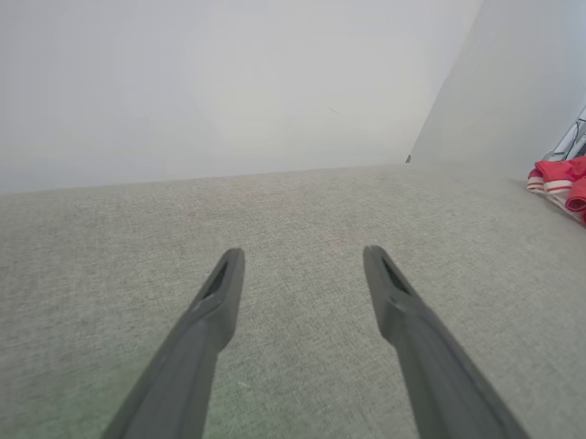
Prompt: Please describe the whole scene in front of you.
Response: A mostly empty, greyish-beige textured surface stretches out to plain pale walls. Two dark gripper fingers reach in from the bottom, with nothing between them. At the right edge there is a bunched red cloth-like item with white stripes.

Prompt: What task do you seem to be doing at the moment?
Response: The task isn't clear, but it may involve handling the red cloth-like item at the right edge.

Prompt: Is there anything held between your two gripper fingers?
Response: No, nothing is held.

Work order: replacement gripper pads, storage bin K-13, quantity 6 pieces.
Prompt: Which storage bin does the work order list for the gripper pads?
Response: Bin K-13

Prompt: Is the surface at 346,319 set back farther from the camera than the pale wall @ 160,80? True or false?
Response: false

